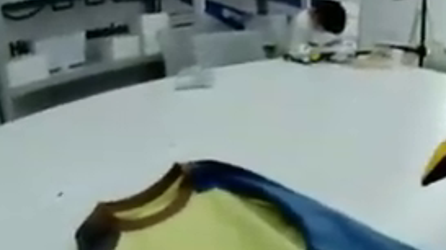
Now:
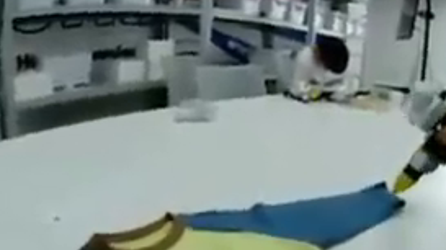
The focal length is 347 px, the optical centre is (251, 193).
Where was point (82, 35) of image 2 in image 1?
[74, 15]
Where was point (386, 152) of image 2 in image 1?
[391, 110]
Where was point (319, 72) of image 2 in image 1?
[317, 34]
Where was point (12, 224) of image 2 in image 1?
[13, 206]
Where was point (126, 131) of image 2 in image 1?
[126, 103]
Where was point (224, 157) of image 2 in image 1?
[228, 121]
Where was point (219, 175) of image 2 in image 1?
[225, 138]
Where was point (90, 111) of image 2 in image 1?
[88, 91]
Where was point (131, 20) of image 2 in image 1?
out of view
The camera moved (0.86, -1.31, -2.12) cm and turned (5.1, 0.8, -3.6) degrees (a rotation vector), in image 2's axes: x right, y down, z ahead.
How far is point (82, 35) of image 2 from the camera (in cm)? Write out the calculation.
Match in image 1: (74, 15)
Lens distortion: too large to triangulate
Depth by eye ≈ 233.1 cm
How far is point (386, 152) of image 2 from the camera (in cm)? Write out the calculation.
Match in image 1: (391, 110)
Lens distortion: too large to triangulate
Depth by eye ≈ 91.3 cm
